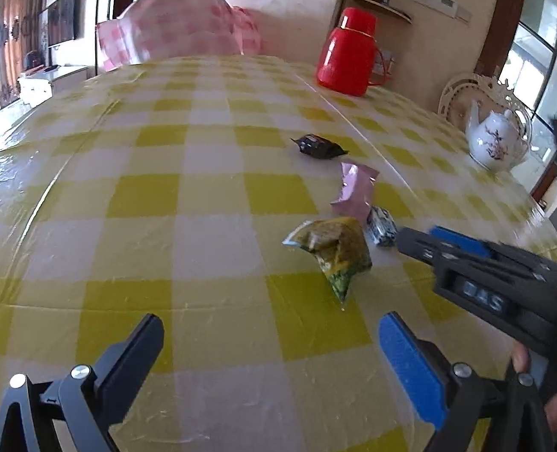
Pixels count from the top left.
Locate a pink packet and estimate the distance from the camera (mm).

(354, 188), 217 millimetres

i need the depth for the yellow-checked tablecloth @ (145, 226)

170 millimetres

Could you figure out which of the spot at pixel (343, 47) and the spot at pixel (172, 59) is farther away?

The spot at pixel (172, 59)

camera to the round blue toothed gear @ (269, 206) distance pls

I can't tell, because I don't see any round blue toothed gear.

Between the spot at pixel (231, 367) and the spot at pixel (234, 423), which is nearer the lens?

The spot at pixel (234, 423)

